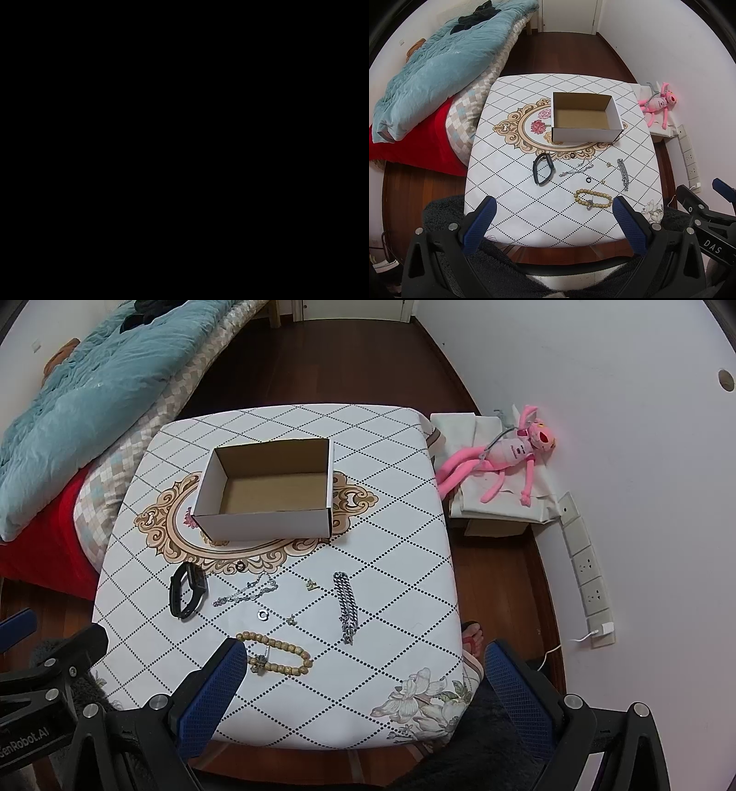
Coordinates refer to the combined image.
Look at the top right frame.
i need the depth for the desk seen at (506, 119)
Estimated at 39.1cm.
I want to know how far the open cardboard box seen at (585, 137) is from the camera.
That's 34.5cm.
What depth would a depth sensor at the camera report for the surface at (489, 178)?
That's 32.7cm.
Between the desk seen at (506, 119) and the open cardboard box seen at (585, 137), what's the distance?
Just about 23.3cm.
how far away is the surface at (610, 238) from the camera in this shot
I'd estimate 27.9cm.
